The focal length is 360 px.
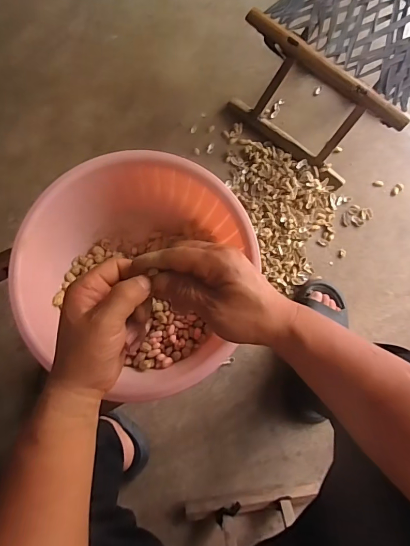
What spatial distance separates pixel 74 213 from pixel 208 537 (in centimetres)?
65.3

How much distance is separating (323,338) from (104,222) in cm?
36.7

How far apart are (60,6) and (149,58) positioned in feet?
0.975

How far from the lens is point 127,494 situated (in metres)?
0.744

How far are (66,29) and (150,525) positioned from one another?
117.6cm

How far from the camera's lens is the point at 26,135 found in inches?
34.13

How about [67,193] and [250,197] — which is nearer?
[67,193]

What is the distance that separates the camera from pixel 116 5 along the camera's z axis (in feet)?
3.042

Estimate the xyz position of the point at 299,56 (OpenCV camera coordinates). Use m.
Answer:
(0.172, -0.398, 0.616)

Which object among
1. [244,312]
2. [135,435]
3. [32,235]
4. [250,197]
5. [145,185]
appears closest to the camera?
[244,312]

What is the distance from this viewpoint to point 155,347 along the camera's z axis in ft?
1.632

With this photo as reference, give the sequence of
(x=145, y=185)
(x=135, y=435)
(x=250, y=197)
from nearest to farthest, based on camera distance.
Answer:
1. (x=145, y=185)
2. (x=135, y=435)
3. (x=250, y=197)

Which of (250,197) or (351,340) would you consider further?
(250,197)

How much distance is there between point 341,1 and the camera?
627 millimetres

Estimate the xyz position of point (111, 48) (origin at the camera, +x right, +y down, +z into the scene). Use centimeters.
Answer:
(-25.7, -61.8, 91.1)

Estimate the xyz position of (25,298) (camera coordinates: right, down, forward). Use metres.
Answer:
(-0.220, 0.027, 0.443)

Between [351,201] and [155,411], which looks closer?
[155,411]

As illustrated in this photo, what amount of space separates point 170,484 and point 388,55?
2.979 ft

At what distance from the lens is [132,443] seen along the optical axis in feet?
2.476

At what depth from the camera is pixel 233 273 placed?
0.305 meters

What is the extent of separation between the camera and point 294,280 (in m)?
0.844

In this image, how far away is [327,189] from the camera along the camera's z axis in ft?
2.830

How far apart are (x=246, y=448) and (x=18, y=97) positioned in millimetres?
985
